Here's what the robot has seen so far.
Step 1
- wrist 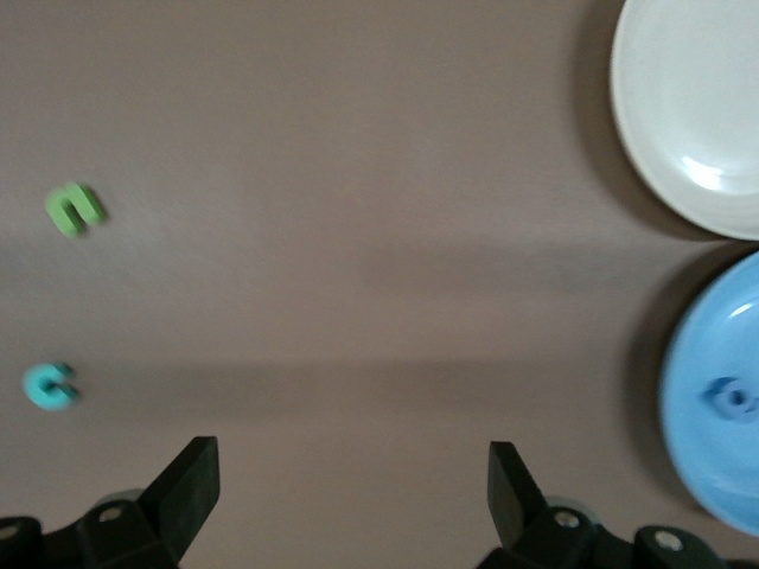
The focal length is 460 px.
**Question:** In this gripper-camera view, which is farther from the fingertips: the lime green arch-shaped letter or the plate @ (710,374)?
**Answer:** the plate

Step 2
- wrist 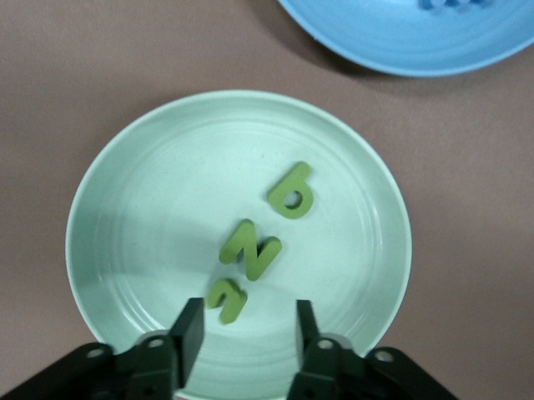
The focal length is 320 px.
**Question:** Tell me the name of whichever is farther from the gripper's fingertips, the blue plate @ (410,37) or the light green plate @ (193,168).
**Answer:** the blue plate

